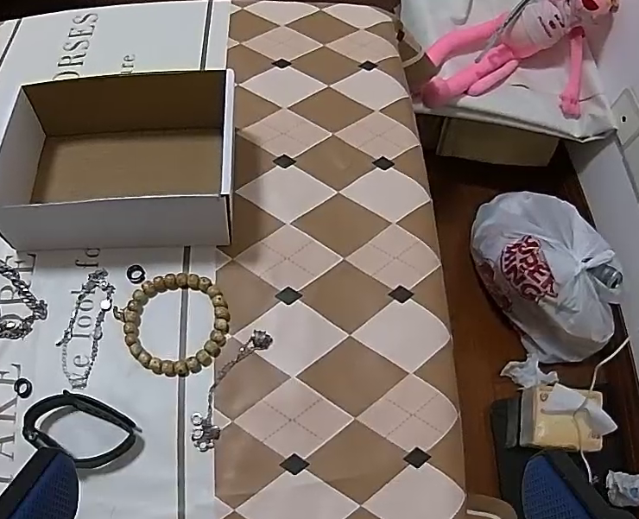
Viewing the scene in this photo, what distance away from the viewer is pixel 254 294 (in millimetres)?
383

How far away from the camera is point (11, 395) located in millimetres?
327

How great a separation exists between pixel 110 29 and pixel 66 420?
397 mm

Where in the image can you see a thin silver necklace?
(85, 332)

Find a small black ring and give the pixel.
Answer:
(134,273)

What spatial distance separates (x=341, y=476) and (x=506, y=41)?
82.5 cm

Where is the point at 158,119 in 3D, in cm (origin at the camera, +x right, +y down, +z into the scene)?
(-13.5, -12.0, 42.7)

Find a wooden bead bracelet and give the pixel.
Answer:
(175,325)

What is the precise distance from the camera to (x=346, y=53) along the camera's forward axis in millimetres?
505

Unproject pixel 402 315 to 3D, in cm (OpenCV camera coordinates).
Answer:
(6.1, 4.1, 38.6)

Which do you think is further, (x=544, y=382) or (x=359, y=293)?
(x=544, y=382)

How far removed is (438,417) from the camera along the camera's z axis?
0.35m

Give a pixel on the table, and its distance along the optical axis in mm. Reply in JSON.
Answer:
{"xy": [348, 319], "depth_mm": 382}

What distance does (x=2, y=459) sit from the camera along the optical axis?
0.31m

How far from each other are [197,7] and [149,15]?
0.05 m

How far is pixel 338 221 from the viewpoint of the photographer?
417 mm

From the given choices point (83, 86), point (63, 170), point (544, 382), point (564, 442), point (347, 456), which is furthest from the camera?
point (544, 382)

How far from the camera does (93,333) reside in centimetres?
35.6

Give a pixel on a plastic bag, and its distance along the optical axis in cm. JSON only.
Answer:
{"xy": [547, 275], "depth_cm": 71.6}

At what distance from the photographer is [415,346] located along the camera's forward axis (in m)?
0.38

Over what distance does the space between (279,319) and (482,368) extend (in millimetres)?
561

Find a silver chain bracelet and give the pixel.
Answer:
(11,299)

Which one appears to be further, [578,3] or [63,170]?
[578,3]
